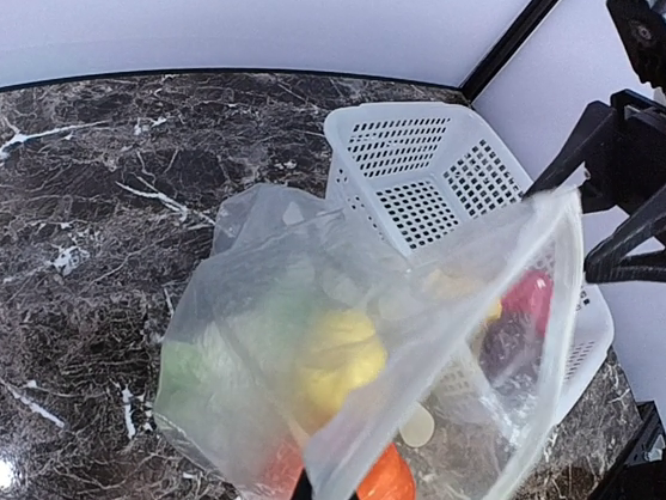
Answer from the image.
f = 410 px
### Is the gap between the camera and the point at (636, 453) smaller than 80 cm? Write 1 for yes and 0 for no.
1

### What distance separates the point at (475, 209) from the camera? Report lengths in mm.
521 mm

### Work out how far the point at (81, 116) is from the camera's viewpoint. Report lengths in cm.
37.8 cm

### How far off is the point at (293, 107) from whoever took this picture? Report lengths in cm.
51.9 cm

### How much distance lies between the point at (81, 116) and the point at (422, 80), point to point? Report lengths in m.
0.601 m

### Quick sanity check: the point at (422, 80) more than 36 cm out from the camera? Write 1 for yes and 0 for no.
1

